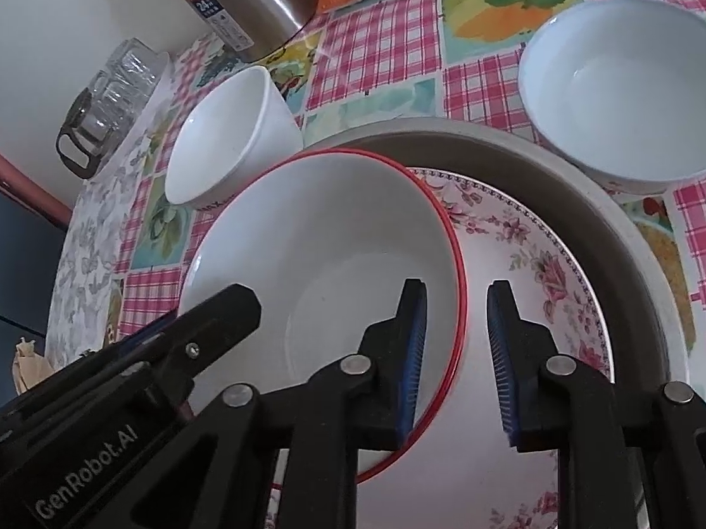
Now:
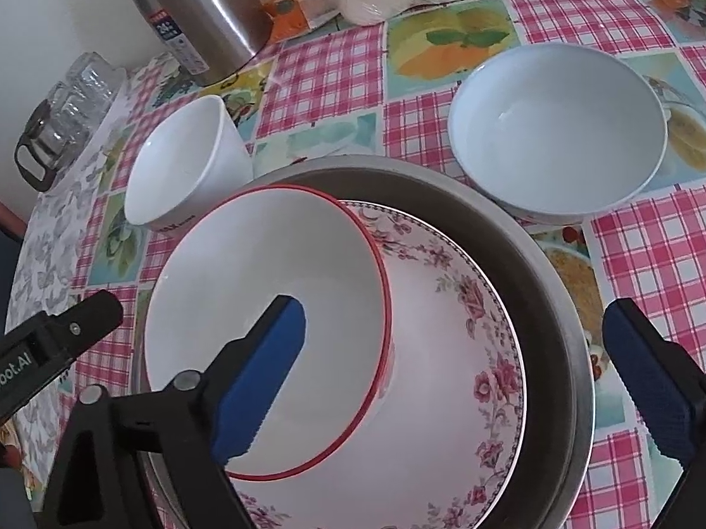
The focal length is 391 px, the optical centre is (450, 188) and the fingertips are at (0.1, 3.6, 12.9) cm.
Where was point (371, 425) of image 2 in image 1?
[444, 419]
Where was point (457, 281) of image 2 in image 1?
[535, 257]
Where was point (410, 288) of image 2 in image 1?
[480, 267]
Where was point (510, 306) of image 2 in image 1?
[597, 285]
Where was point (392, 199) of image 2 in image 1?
[459, 165]
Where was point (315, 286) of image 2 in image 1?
[374, 265]
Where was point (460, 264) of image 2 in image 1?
[538, 237]
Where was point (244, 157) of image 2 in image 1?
[293, 129]
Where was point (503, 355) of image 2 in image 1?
[587, 344]
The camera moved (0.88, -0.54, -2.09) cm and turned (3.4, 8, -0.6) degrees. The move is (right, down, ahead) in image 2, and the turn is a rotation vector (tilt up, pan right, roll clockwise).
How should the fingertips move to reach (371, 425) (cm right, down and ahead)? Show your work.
Same point in image 1: (444, 419)
Lens distortion: too large to triangulate
Estimated depth ≈ 15.5 cm
Right of the camera ≈ -3.6 cm
Down from the camera ≈ 11.0 cm
Offset = (right, down, depth) - fingertips = (-3.6, 11.0, 15.5) - (0.1, 3.6, 12.9) = (-3.7, 7.4, 2.6) cm
Between the fingers? no
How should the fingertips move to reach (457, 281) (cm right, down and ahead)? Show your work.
Same point in image 1: (535, 257)
Lens distortion: too large to triangulate
Estimated depth ≈ 16.9 cm
Right of the camera = (x - centre x) · depth / focal length = (457 - 450) · 16.9 / 391 = 0.3 cm
Down from the camera = (y - centre y) · depth / focal length = (281 - 188) · 16.9 / 391 = 4.0 cm
Offset = (right, down, depth) - fingertips = (0.3, 4.0, 16.9) - (0.1, 3.6, 12.9) = (0.2, 0.4, 4.0) cm
Between the fingers? no
